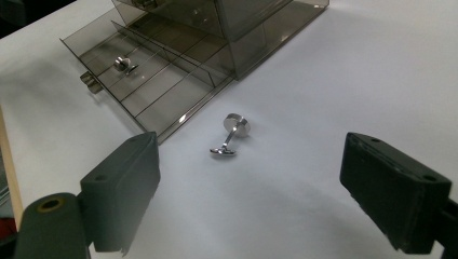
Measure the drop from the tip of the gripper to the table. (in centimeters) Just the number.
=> 3.5
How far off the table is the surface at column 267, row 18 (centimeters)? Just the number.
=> 3.3
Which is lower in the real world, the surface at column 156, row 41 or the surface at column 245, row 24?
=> surface at column 156, row 41
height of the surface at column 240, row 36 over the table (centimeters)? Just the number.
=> 3.6
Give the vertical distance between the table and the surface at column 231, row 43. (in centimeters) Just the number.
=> 3.5
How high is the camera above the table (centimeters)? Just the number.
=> 12.7
